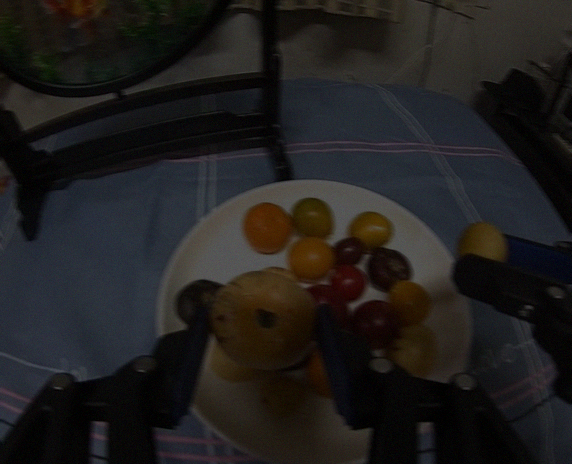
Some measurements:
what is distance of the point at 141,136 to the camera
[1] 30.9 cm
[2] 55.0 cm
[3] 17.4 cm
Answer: [1] 30.9 cm
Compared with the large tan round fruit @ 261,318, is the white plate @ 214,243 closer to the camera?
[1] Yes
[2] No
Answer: [2] No
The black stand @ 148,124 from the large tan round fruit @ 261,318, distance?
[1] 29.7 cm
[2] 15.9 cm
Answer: [1] 29.7 cm
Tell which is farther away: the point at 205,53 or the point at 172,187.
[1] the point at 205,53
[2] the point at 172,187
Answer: [1] the point at 205,53
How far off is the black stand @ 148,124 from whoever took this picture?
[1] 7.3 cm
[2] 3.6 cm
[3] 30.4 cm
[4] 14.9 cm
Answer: [3] 30.4 cm
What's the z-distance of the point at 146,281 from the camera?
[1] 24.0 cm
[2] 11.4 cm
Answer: [1] 24.0 cm
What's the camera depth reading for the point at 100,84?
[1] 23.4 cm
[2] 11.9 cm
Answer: [1] 23.4 cm
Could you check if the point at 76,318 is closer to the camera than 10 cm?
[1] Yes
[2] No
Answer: [2] No
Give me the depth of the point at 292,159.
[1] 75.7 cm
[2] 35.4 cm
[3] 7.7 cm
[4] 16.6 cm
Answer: [2] 35.4 cm
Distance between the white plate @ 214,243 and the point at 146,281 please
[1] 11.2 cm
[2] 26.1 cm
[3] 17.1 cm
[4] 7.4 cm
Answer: [4] 7.4 cm
